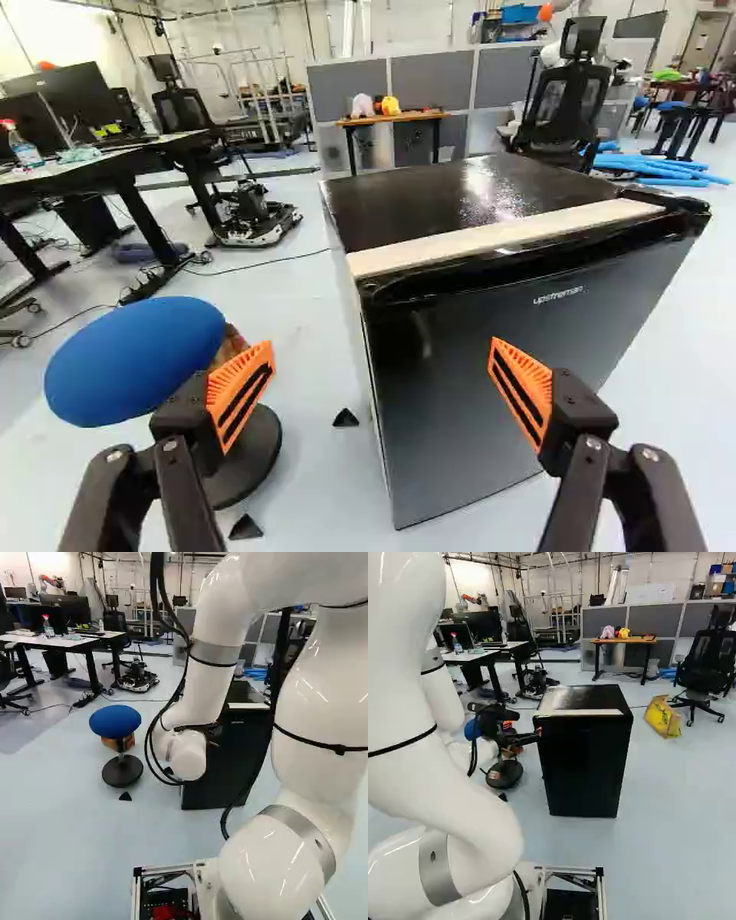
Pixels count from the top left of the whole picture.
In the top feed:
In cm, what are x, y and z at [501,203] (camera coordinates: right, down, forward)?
(17.9, -12.1, 40.0)

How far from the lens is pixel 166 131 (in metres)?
2.04

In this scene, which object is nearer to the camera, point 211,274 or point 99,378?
point 99,378

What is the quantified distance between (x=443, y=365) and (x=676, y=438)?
3.391ft

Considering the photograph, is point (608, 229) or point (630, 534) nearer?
point (630, 534)

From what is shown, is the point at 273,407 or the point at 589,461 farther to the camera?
the point at 273,407

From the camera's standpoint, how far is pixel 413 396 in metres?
0.37

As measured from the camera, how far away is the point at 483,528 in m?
0.70

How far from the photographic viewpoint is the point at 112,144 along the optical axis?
161.6 centimetres

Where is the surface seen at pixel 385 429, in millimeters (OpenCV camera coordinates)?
(10, 211, 406)

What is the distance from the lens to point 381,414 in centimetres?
38.3

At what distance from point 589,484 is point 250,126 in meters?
5.55

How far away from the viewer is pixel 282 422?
97.4 centimetres

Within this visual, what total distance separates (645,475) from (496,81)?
11.555ft

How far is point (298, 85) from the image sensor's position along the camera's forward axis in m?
5.29

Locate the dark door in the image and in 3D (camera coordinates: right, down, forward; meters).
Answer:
(461,334), at (0.095, 0.055, 0.319)

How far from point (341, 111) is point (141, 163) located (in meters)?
1.94

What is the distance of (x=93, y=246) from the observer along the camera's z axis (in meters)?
2.37
